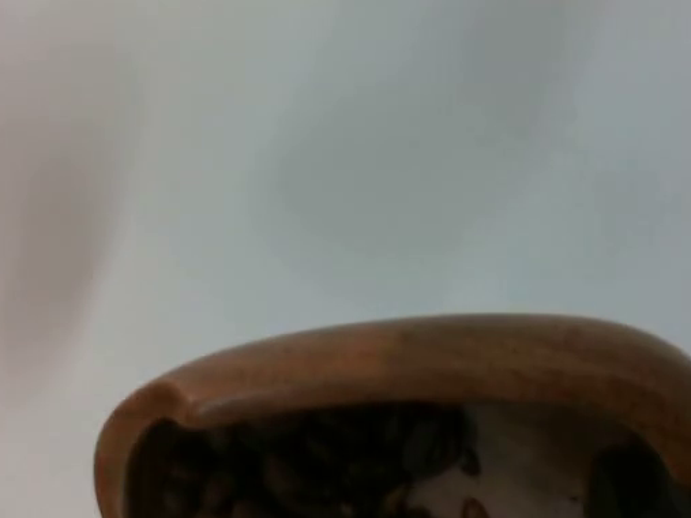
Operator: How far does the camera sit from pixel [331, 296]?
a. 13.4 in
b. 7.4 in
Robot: a.
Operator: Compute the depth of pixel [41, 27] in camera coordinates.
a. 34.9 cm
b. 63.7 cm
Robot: a.
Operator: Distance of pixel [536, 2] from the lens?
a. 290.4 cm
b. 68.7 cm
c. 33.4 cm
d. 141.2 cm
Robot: c.
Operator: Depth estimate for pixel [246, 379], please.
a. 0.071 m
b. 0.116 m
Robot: b.
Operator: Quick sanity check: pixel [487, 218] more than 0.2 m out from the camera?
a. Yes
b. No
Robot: a.
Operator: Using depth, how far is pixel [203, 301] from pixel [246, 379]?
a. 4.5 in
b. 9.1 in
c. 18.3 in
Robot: b.
